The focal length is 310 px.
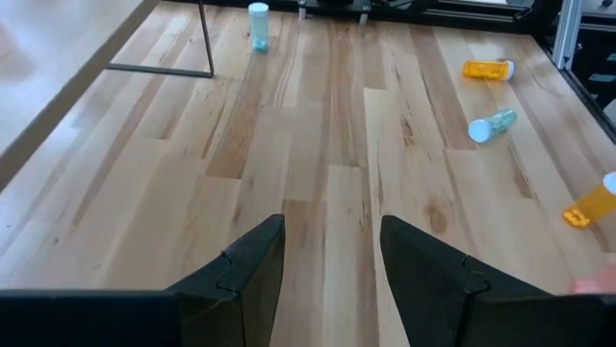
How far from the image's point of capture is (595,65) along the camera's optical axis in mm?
582

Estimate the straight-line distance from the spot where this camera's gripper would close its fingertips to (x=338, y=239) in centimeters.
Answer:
18.0

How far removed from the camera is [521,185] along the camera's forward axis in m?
0.34

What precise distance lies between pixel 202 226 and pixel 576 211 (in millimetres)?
367

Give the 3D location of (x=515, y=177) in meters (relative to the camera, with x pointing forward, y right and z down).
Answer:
(0.345, 0.229, 0.002)

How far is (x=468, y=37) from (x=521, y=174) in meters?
0.31

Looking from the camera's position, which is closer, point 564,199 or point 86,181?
point 86,181

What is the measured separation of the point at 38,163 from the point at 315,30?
42.0 cm

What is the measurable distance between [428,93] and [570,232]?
233 millimetres

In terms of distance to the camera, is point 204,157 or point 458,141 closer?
point 204,157

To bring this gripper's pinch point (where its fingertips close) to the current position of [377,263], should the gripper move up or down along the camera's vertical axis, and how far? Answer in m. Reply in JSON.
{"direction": "down", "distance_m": 0.057}

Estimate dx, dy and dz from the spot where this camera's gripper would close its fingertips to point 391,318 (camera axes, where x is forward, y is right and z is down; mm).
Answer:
(136, 54, 93)

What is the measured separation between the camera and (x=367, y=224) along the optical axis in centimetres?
29.7

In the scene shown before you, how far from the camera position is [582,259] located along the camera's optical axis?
287mm

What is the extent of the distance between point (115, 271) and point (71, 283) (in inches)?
1.23

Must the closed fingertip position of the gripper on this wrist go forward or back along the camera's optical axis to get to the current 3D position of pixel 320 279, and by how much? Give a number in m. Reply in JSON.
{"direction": "forward", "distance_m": 0.152}

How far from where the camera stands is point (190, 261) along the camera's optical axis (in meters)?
0.26

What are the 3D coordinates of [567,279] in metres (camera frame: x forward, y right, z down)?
(0.275, 0.229, 0.092)

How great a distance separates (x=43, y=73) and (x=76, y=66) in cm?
1.6

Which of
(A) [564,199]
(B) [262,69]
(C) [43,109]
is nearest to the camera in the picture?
(C) [43,109]

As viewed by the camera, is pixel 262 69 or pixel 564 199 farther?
pixel 262 69

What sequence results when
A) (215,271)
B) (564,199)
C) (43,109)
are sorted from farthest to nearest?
(564,199)
(43,109)
(215,271)

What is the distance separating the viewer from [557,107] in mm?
432

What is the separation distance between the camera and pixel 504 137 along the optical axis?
0.39 meters

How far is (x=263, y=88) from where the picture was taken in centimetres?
41.4

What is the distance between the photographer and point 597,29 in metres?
0.55

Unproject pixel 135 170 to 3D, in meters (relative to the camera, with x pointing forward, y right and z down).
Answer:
(0.318, -0.179, -0.006)
